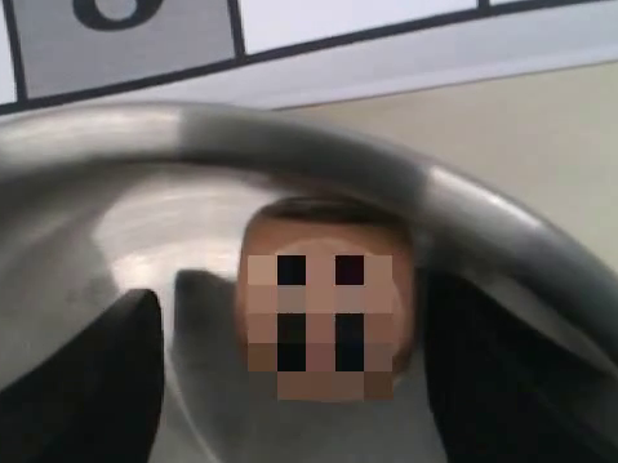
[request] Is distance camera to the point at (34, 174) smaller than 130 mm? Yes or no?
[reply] yes
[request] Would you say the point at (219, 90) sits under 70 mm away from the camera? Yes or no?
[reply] no
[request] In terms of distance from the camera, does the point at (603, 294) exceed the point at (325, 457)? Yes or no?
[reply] no
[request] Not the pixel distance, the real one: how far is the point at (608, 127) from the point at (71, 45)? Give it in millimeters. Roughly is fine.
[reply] 106 mm
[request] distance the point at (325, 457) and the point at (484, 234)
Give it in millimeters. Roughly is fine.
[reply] 78 mm
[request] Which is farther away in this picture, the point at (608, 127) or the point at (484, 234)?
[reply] the point at (608, 127)
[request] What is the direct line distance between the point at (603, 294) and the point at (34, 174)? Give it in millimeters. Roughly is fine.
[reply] 78 mm
